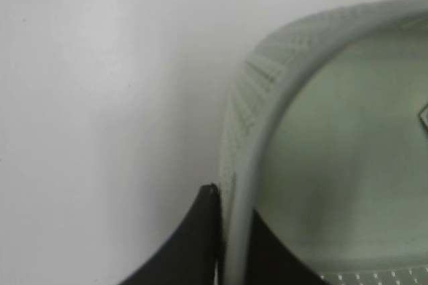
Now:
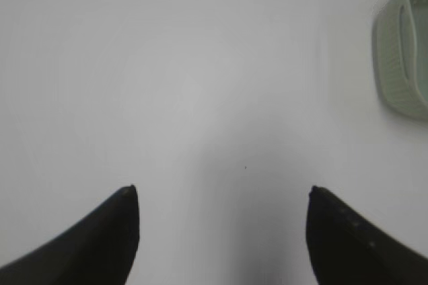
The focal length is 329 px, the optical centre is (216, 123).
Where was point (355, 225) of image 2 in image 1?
on the gripper
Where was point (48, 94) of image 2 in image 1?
out of view
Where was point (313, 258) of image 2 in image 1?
on the gripper
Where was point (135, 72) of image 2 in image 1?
out of view
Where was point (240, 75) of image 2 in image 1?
out of view
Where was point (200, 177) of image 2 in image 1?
out of view
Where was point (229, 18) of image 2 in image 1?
out of view
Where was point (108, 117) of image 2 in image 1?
out of view
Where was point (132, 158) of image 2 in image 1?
out of view
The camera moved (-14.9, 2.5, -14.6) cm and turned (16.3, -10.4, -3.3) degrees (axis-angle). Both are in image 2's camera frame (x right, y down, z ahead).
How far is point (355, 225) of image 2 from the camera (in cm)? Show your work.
In image 1: it moves with the camera, so can't triangulate
Depth by eye: about 9.0 cm
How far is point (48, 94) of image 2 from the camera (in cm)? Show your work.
In image 1: out of view, so can't triangulate
Depth by eye: about 39.5 cm
